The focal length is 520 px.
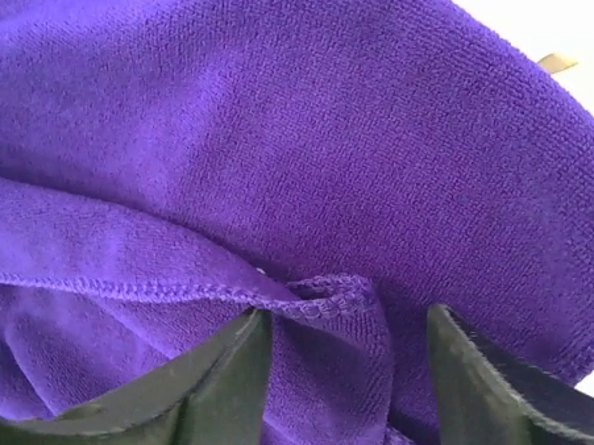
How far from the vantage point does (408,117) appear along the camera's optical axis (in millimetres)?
126

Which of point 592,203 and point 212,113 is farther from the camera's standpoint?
point 212,113

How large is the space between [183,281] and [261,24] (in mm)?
73

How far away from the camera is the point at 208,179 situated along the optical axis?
15.5 cm

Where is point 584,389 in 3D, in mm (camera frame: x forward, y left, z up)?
(135, -80, -47)

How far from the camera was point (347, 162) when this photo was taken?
0.136 meters

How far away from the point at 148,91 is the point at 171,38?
0.062ft

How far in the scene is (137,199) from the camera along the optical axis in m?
0.171

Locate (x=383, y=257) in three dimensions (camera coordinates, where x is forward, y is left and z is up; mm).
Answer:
(137, -23, -9)

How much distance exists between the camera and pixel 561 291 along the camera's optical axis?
0.383ft

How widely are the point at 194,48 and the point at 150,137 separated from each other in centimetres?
3.2

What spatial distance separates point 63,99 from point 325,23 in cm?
9.2

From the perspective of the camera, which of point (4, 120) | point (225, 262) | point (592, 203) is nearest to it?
point (592, 203)

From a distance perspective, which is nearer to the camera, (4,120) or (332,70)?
(332,70)

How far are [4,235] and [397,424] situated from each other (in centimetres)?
14.7

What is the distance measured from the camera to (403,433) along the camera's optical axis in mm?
145

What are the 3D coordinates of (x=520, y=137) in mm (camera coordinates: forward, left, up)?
(115, -51, 19)

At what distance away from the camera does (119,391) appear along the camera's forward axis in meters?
0.087

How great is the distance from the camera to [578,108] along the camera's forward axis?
10.9 centimetres

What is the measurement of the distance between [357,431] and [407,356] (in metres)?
0.026

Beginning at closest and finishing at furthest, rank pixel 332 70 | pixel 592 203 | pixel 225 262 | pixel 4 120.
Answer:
1. pixel 592 203
2. pixel 332 70
3. pixel 225 262
4. pixel 4 120

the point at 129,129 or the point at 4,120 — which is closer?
the point at 129,129

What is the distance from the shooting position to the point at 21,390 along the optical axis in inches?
8.96
